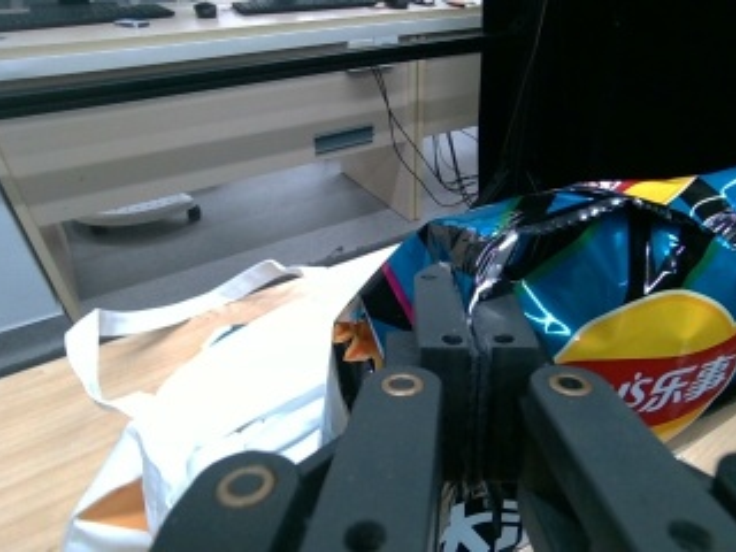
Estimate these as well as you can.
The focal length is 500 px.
closest to lens, the surface at 102,228 or the crumpled foil @ 608,286 = The crumpled foil @ 608,286.
the surface at 134,106 depth estimate = 129.5 cm.
the surface at 157,401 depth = 36.5 cm.
the surface at 633,309-to-surface at 562,37 depth gap = 123.3 cm.
deeper of the surface at 228,118 and the surface at 288,451 = The surface at 228,118.
3D dist the surface at 562,37 to the crumpled foil @ 608,286 = 148.5 cm.
3D distance between the surface at 228,118 and the surface at 633,309 = 144.0 cm.
